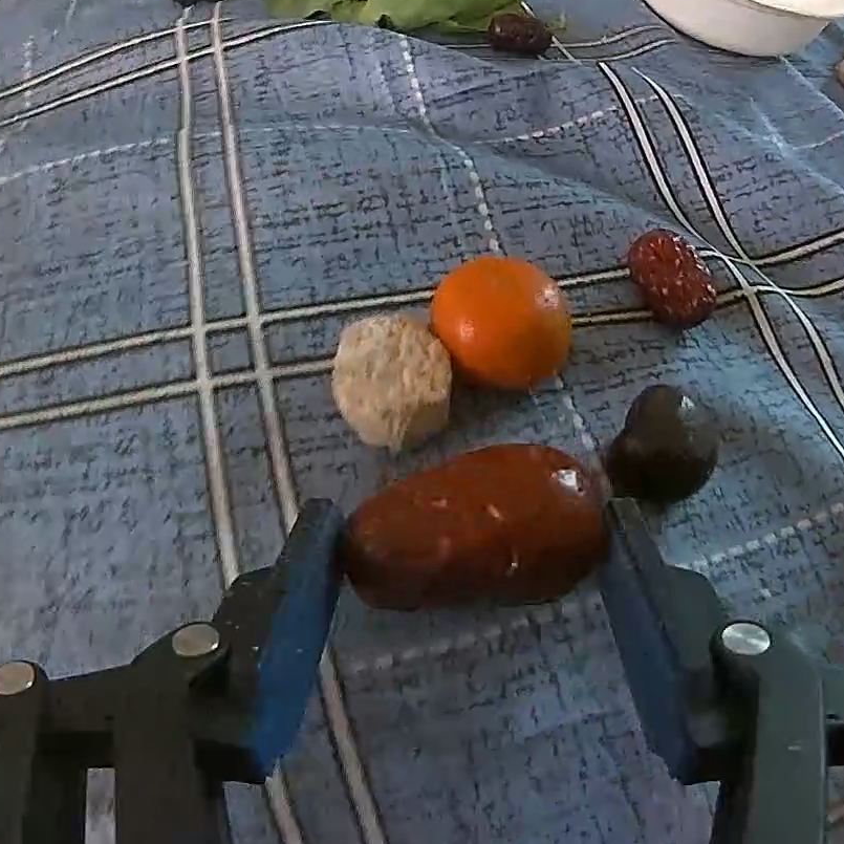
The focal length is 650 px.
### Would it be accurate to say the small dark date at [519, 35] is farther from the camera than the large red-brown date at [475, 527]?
Yes.

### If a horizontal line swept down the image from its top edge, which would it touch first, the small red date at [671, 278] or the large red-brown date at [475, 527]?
The small red date.

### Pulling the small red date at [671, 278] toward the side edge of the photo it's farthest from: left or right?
Left.

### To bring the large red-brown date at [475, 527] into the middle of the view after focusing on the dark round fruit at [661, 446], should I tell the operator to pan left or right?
Left.

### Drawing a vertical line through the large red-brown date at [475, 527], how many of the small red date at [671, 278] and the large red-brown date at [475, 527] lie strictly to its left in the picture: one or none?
None.

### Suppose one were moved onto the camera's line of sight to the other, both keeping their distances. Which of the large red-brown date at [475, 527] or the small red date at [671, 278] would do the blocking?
The large red-brown date.

